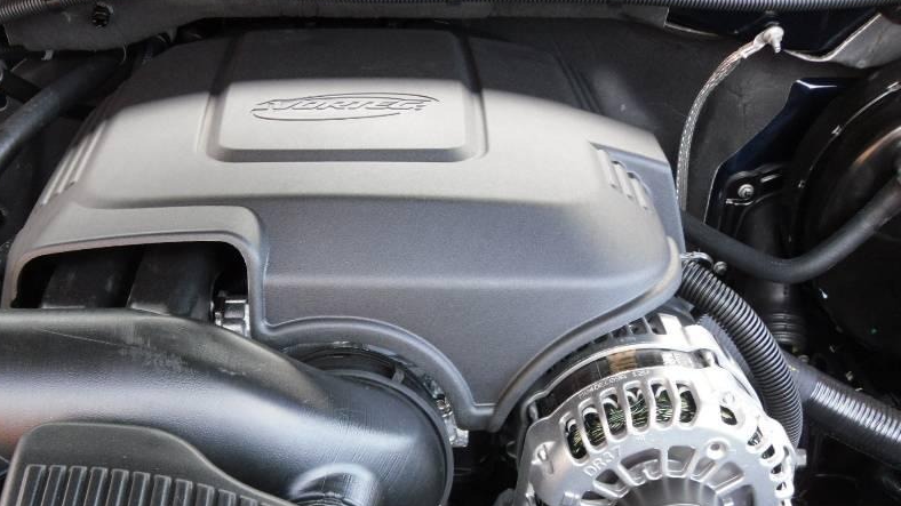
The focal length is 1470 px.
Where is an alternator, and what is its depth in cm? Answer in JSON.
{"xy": [645, 442], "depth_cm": 83.1}
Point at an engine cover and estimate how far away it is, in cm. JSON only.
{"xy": [380, 198], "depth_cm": 86.3}
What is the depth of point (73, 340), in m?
0.809
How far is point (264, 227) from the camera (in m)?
0.865
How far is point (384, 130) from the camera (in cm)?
92.4
